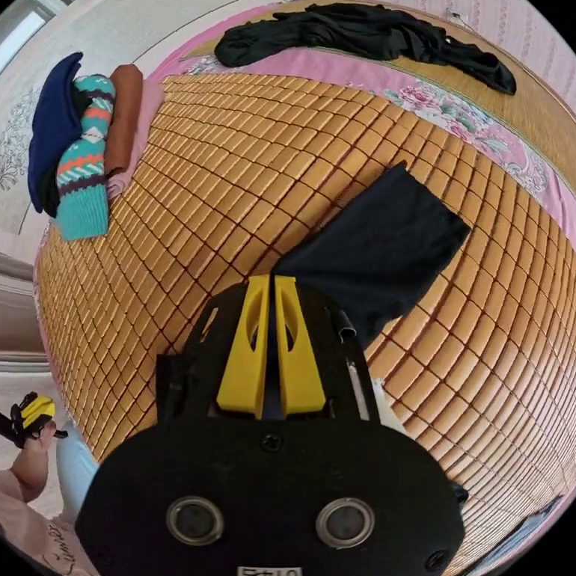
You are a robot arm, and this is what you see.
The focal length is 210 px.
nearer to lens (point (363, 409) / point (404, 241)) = point (363, 409)
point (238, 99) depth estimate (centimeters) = 24.8
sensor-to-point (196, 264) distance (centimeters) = 22.0
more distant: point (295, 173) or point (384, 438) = point (295, 173)
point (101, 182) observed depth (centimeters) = 21.9
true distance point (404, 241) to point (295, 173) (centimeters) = 13.3
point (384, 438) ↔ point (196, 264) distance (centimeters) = 22.7
